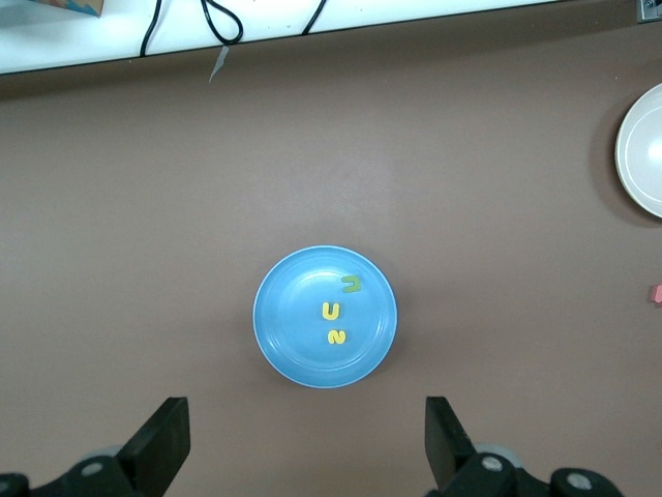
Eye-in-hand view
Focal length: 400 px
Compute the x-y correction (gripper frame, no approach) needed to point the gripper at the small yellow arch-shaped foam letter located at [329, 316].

right: 0.3 centimeters, then down: 6.2 centimeters

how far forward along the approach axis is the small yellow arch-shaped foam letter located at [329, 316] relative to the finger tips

39.7 centimeters

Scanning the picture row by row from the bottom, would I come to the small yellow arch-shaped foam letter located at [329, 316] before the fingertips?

no

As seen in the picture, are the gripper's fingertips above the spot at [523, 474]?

yes

